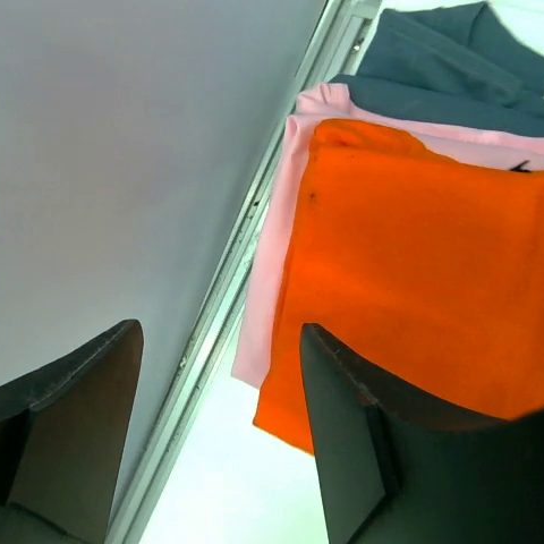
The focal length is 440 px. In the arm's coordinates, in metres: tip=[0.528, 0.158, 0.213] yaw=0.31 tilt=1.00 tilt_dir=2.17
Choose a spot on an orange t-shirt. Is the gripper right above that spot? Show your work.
Orange t-shirt: pixel (457, 272)
Where the gripper would land: (307, 319)
Offset right in the picture ≈ 0.077 m
Offset up in the picture ≈ 0.026 m
Picture right, in the arm's axes = (cos(yaw), sin(yaw)) = (cos(0.31), sin(0.31)) = (0.952, 0.305)
Picture up, in the arm's axes = (-sin(yaw), cos(yaw)) = (-0.305, 0.952)
Move = offset right · picture right + offset up · picture up = 0.077 · (0.952, 0.305) + 0.026 · (-0.305, 0.952) = (0.065, 0.048) m
Goal = tip + move = (0.528, 0.158) + (0.065, 0.048) = (0.593, 0.206) m
Length of the move = √(0.065² + 0.048²) = 0.081 m
Lined up (within 0.02 m)? 0.081 ≥ 0.02, so no
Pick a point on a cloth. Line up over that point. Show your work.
Cloth: pixel (484, 147)
Where the gripper would land: (307, 319)
Offset right in the picture ≈ 0.093 m
Offset up in the picture ≈ 0.093 m
Picture right, in the arm's axes = (cos(yaw), sin(yaw)) = (cos(0.31), sin(0.31)) = (0.952, 0.305)
Picture up, in the arm's axes = (-sin(yaw), cos(yaw)) = (-0.305, 0.952)
Move = offset right · picture right + offset up · picture up = 0.093 · (0.952, 0.305) + 0.093 · (-0.305, 0.952) = (0.060, 0.117) m
Goal = tip + move = (0.528, 0.158) + (0.060, 0.117) = (0.588, 0.275) m
Length of the move = √(0.060² + 0.117²) = 0.131 m
Lined up to begin with (within 0.02 m)? 0.131 ≥ 0.02, so no
